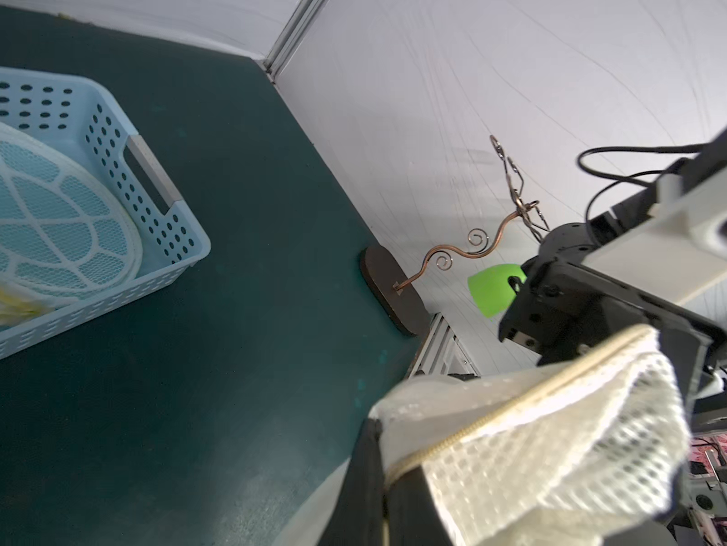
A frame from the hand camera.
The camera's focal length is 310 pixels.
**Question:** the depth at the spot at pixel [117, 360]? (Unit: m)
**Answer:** 0.324m

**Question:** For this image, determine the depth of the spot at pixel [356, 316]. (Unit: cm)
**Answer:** 58.0cm

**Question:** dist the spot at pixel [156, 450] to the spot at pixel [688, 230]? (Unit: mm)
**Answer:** 426mm

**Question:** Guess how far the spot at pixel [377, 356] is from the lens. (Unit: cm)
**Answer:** 57.8cm

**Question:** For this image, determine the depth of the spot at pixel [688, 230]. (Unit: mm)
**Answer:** 118mm

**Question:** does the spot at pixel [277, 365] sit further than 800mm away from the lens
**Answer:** No

